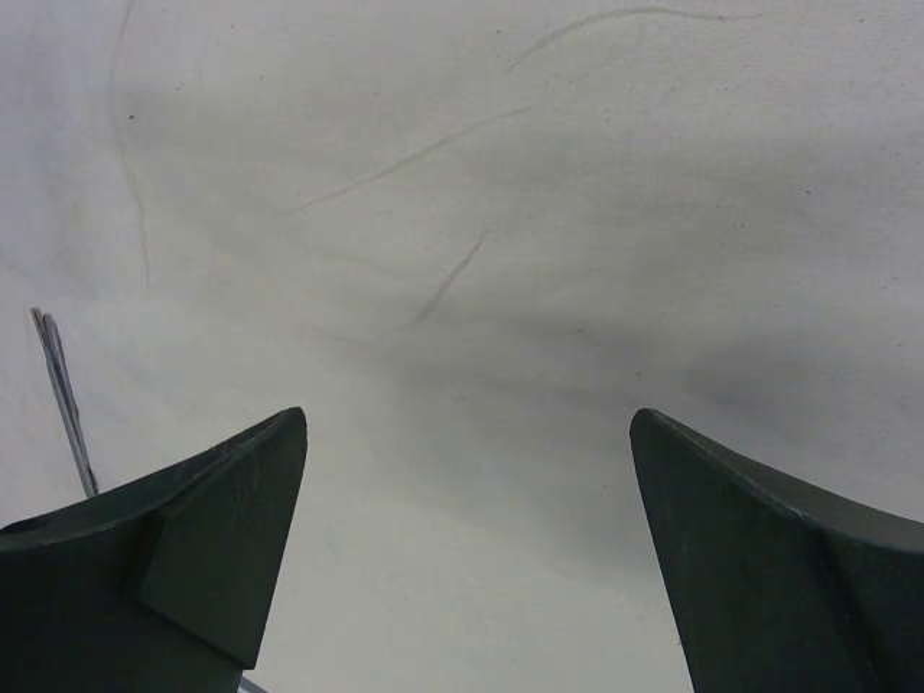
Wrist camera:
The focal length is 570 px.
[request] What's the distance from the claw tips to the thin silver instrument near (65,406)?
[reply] approx. 12.2 in
